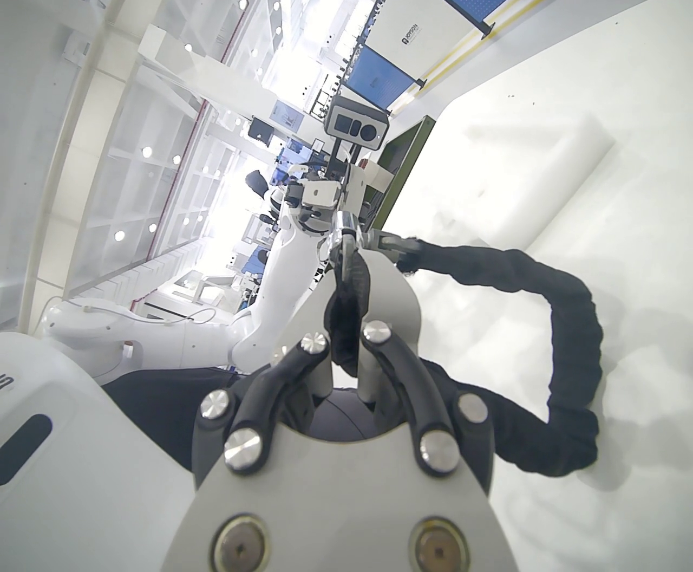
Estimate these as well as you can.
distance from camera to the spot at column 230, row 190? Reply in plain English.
Around 6.49 m.
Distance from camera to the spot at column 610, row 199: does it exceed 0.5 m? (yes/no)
no
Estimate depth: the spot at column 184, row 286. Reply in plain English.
I'd say 6.24 m.
